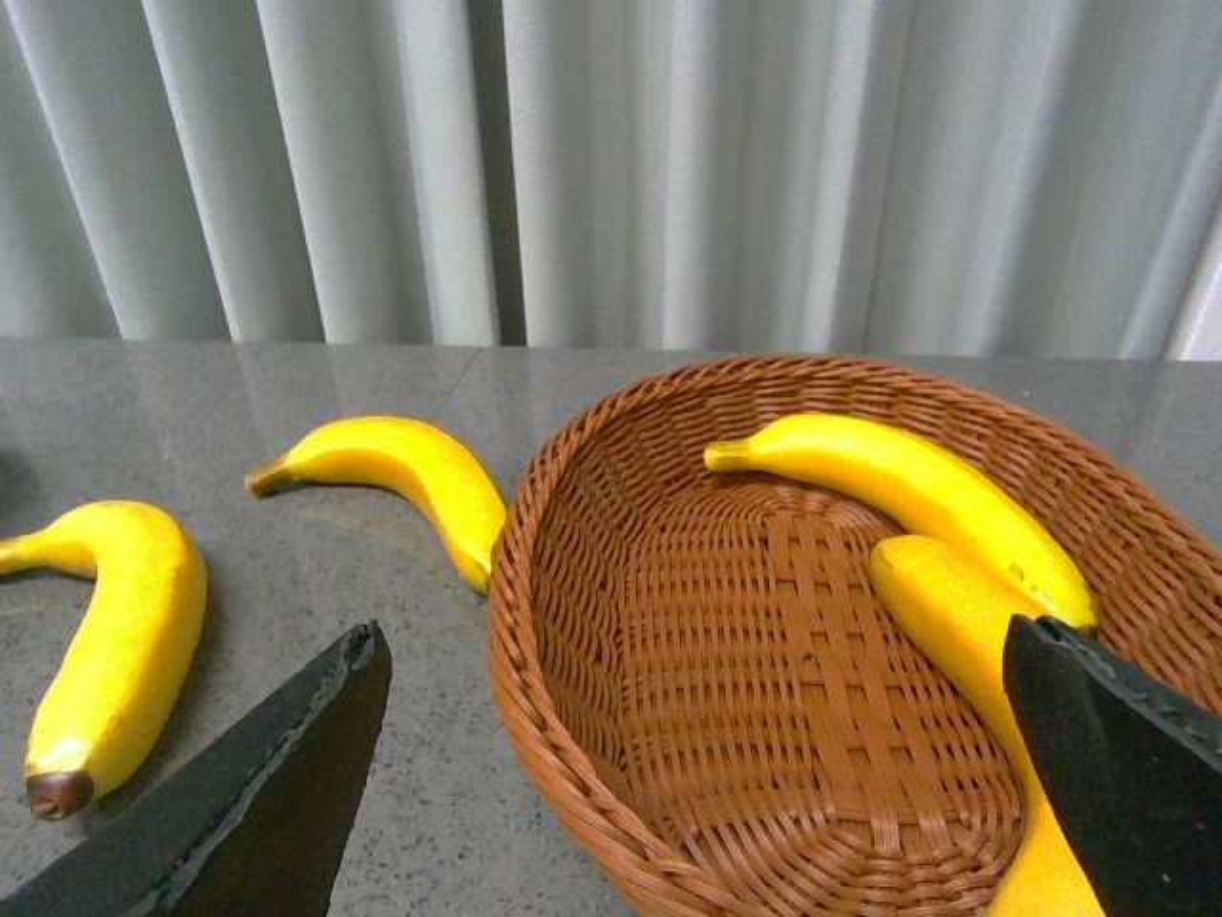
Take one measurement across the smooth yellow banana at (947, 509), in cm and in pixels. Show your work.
True size ≈ 15.3 cm
Edge pixels: (762, 429), (1074, 564)
Size in the image = √((1074 − 762)² + (564 − 429)²) = 340 px
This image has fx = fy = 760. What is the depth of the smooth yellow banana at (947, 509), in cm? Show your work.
Distance = focal length × true size / size in the image = 760 × 15.3 / 340 = 34.2 cm
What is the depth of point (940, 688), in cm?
27.8
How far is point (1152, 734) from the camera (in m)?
0.075
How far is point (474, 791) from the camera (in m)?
0.258
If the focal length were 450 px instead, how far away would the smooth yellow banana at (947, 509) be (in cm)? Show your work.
Distance = focal length × true size / size in the image = 450 × 15.3 / 340 = 20.2 cm
